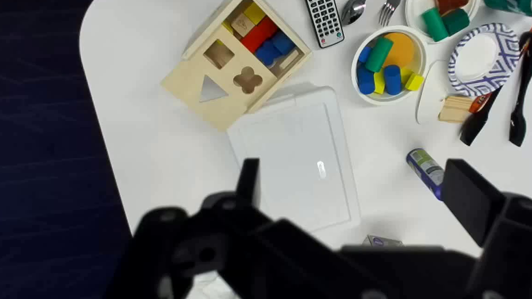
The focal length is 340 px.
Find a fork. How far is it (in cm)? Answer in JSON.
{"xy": [394, 0], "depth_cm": 64.3}
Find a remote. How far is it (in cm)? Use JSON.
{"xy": [320, 6], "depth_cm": 61.6}
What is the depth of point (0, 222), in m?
1.590
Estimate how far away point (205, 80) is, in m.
0.599
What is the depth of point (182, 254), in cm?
10.7
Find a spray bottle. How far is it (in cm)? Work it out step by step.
Pixel: (425, 169)
Edge pixels: (421, 179), (439, 164)
Size in the image = √((439 - 421)² + (179 - 164)²) = 23 px
Real size ≈ 5.0 cm
Depth = focal length × real size / size in the image = 340 × 5.0 / 23 = 73.9 cm
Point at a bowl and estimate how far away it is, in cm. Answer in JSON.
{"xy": [477, 58], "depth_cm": 72.1}
